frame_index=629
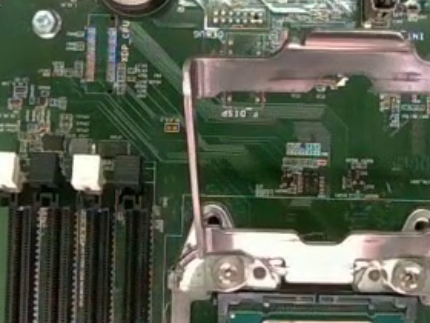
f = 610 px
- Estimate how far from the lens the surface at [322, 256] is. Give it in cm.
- 15.5 cm
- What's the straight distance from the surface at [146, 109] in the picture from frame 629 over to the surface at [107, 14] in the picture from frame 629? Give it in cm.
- 2.8 cm
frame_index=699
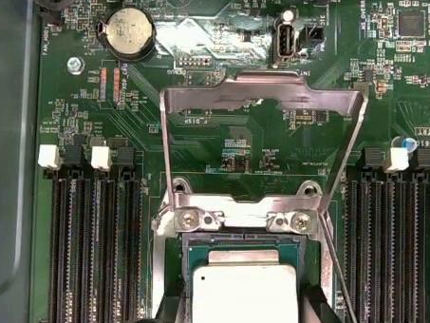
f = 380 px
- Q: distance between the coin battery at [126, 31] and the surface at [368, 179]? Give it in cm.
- 11.6 cm
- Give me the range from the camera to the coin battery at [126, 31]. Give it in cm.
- 15.6 cm
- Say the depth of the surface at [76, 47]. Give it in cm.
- 16.1 cm
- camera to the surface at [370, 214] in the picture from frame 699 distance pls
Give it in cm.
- 15.9 cm
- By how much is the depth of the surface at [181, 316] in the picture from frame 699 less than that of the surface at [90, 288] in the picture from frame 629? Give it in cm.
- 2.9 cm
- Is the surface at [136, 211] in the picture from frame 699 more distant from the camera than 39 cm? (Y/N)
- N
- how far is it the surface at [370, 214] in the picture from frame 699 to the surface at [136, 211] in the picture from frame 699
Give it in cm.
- 9.8 cm
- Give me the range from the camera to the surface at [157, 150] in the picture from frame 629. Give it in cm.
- 16.4 cm
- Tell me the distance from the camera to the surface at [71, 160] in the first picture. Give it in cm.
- 16.2 cm
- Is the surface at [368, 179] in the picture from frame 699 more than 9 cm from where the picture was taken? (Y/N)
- Y
